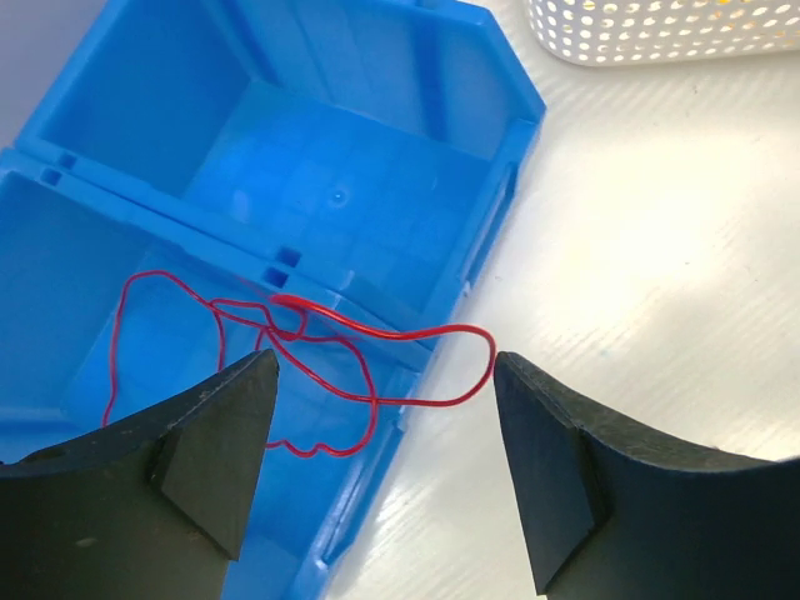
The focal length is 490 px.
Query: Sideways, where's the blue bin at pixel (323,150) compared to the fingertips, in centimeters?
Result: left by 5.0 cm
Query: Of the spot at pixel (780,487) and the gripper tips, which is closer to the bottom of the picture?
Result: the spot at pixel (780,487)
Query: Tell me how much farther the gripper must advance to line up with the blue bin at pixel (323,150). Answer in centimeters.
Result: approximately 22.2 cm
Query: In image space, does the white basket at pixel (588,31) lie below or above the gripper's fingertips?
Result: above
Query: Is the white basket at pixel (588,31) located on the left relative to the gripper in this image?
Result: no
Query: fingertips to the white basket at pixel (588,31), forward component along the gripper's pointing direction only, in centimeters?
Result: approximately 22.8 cm
